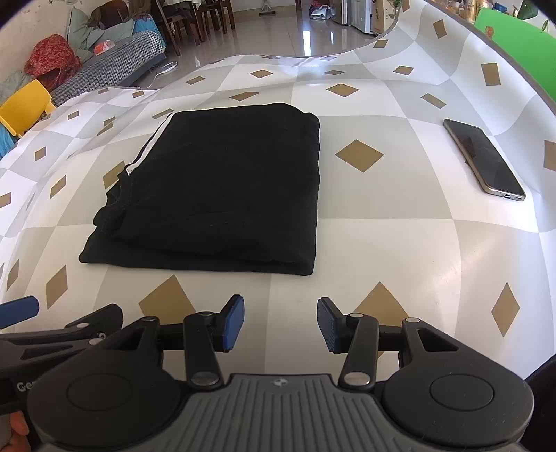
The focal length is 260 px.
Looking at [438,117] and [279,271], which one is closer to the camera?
[279,271]

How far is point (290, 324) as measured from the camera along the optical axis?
0.605ft

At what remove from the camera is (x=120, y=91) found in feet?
2.355

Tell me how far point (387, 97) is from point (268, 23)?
10.779ft

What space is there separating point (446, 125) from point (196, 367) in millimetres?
422

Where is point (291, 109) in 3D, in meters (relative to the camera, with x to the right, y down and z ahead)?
(0.014, -0.155, 0.277)

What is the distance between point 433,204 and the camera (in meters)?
0.228

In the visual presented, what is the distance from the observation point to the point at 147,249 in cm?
22.2

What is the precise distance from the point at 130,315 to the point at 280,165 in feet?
0.655

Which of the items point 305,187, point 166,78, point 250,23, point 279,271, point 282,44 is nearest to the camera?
point 279,271

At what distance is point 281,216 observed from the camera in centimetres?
21.3

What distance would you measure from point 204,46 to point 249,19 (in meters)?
1.665

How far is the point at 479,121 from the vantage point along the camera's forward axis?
1.041 feet

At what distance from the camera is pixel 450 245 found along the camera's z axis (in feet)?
0.663

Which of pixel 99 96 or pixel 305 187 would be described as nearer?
pixel 305 187

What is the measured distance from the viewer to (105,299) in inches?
8.12

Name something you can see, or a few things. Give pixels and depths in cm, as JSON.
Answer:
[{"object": "phone", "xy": [483, 160], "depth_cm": 24.8}]

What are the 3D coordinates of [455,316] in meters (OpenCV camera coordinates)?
(0.144, 0.061, 0.170)
